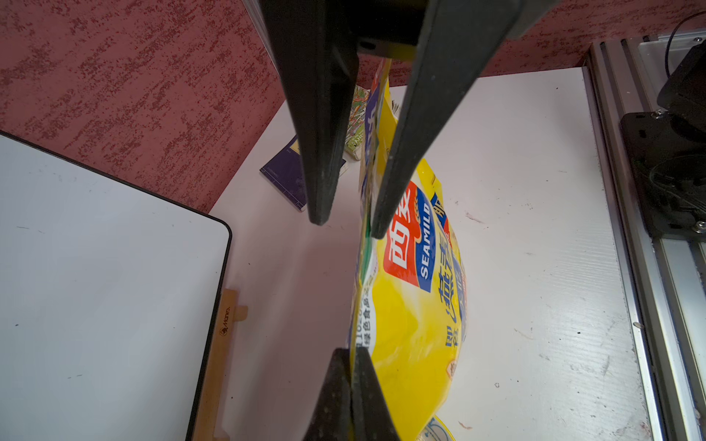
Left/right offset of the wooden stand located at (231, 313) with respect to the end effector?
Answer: 169 millimeters left
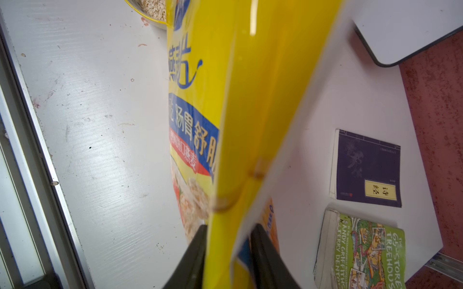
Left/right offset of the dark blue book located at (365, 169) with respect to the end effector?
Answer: 286 millimeters right
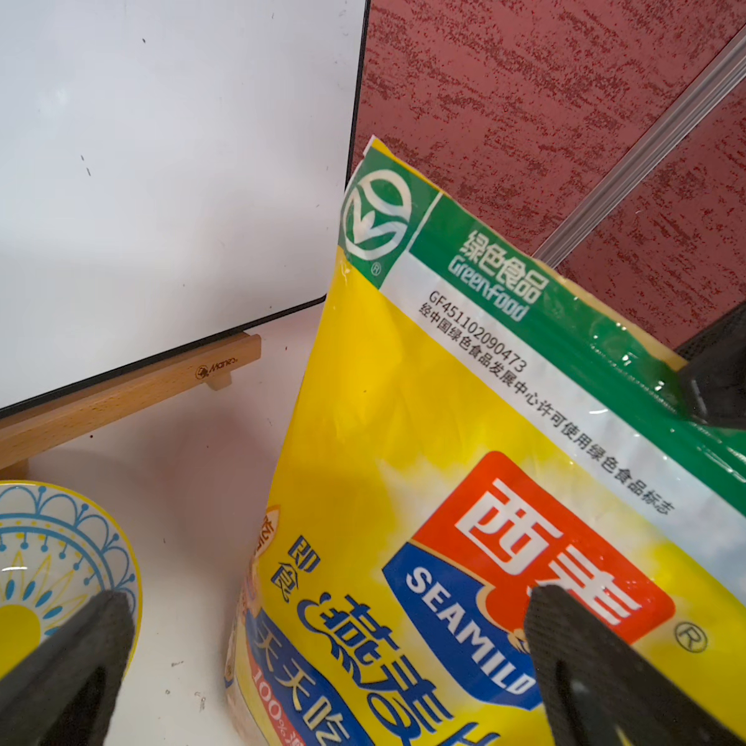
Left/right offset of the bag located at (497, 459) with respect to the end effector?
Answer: 58 millimeters right
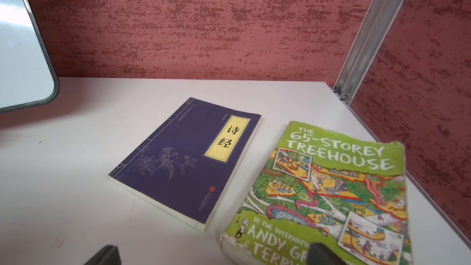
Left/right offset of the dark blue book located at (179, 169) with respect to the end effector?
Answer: 40 millimeters left
